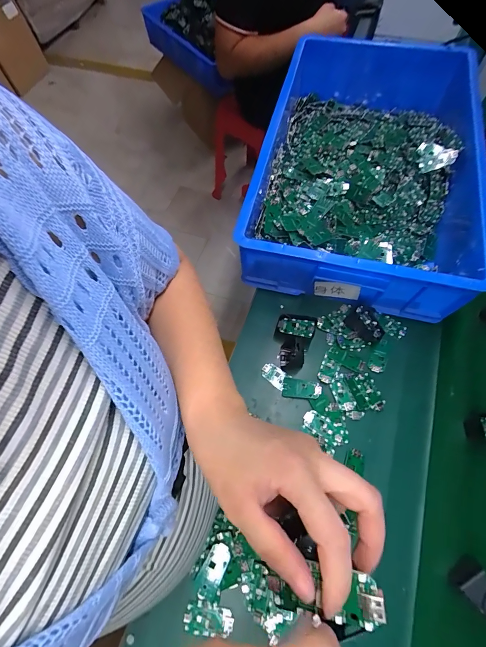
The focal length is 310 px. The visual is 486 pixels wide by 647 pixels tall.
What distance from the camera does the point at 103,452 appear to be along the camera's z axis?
18.8cm

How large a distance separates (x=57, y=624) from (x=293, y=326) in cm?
47.1

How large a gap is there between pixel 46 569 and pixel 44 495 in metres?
0.036

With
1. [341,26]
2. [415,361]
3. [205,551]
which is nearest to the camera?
[205,551]

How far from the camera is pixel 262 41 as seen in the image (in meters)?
0.901

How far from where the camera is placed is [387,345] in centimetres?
58.1

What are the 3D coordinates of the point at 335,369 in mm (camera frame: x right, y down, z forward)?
(164, 79, 557)

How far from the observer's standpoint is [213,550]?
1.475ft

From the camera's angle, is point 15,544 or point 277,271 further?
point 277,271

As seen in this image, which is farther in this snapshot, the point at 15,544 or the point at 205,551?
the point at 205,551

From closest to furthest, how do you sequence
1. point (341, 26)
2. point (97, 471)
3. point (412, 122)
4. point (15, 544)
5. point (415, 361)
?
1. point (15, 544)
2. point (97, 471)
3. point (415, 361)
4. point (412, 122)
5. point (341, 26)

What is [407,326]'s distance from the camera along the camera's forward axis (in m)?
0.589

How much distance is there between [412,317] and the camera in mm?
588

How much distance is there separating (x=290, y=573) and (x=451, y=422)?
1.692 ft

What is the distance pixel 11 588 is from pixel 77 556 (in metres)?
0.033

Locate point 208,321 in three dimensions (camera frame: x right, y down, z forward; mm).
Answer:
(-34, -3, 308)

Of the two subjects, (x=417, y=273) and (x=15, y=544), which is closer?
(x=15, y=544)

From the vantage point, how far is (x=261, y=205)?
0.580 metres

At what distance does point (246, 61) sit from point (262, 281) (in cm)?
72.7

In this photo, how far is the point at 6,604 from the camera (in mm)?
147

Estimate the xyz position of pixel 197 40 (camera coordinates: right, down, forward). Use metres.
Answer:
(-0.219, -1.364, 1.459)

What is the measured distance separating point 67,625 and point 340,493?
16.5 centimetres

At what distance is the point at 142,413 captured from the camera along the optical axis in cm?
19.3
